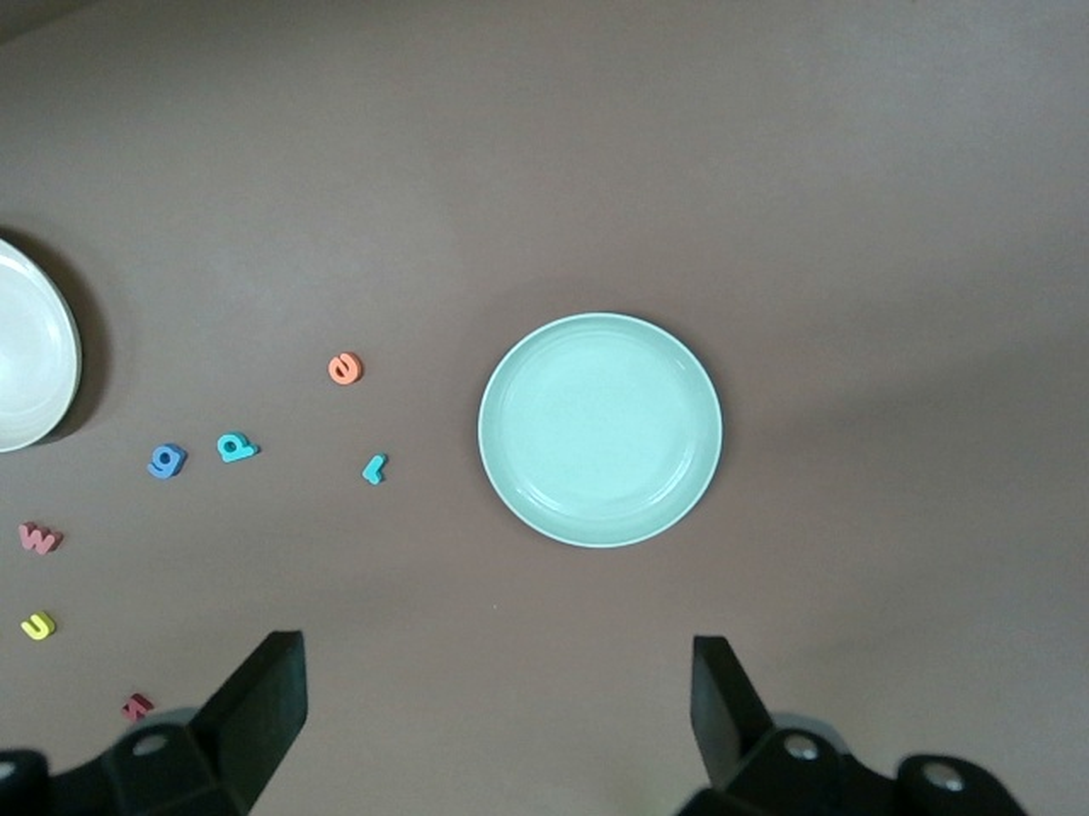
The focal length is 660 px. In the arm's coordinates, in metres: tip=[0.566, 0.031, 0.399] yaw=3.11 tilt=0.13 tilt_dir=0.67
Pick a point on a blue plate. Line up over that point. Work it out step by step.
Blue plate: at (599, 408)
Going straight down, the gripper lands at: (578, 388)
Offset right in the picture ≈ 0.019 m
Offset up in the picture ≈ -0.018 m
Picture right, in the arm's axes = (cos(yaw), sin(yaw)) = (cos(3.11), sin(3.11)) = (-1.000, 0.032)
Picture up, in the arm's axes = (-sin(yaw), cos(yaw)) = (-0.032, -1.000)
Move = offset right · picture right + offset up · picture up = 0.019 · (-1.000, 0.032) + (-0.018) · (-0.032, -1.000) = (-0.018, 0.019) m
Target = tip + move = (0.566, 0.031) + (-0.018, 0.019) = (0.548, 0.050) m
Distance to move = √((-0.018)² + 0.019²) = 0.026 m
Lined up before the move (within 0.02 m)? 0.026 ≥ 0.02, so no
